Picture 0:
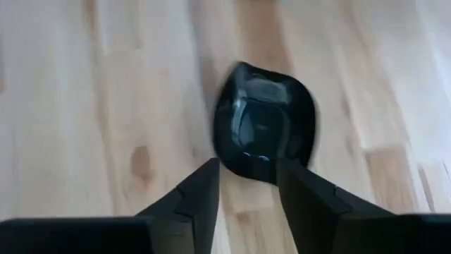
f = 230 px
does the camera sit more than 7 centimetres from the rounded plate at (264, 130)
Yes
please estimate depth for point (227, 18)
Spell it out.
Twenty-two centimetres
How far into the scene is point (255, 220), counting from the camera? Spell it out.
Nineteen centimetres
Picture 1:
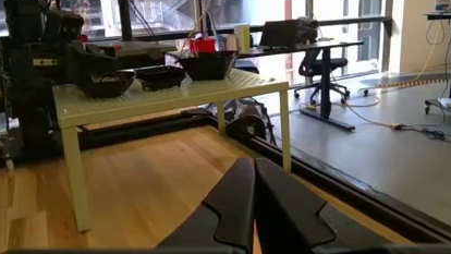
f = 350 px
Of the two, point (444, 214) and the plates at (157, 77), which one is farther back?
Point (444, 214)
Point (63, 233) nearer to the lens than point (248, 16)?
Yes
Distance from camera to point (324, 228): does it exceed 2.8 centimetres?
Yes
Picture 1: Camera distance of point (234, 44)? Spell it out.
Two hundred sixty-one centimetres
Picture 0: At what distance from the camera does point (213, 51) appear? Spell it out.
Twenty-one centimetres
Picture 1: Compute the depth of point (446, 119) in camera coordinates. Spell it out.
Three hundred thirty-nine centimetres
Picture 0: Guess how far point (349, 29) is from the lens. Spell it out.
Twenty-two centimetres
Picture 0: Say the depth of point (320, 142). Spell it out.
Twenty centimetres
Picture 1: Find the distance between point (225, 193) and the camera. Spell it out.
Eight centimetres
